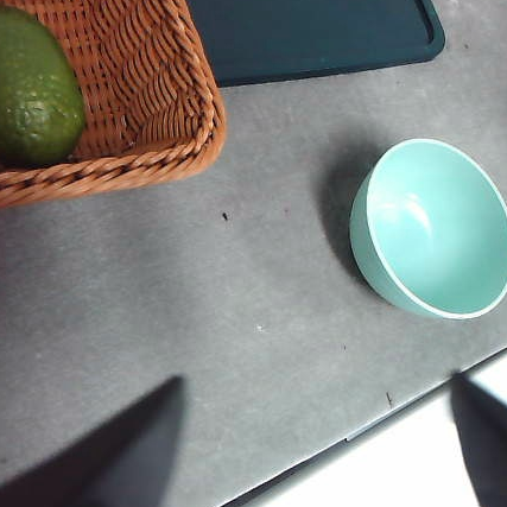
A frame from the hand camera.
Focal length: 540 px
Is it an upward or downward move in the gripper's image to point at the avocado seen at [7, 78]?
up

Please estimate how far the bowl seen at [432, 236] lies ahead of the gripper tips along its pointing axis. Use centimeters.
27.6 centimeters

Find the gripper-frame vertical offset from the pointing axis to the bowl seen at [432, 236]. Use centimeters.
5.4 centimeters down

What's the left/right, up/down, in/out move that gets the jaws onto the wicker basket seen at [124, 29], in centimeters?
10.9 centimeters left, then 8.5 centimeters up, then 22.1 centimeters forward

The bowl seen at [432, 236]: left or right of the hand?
right

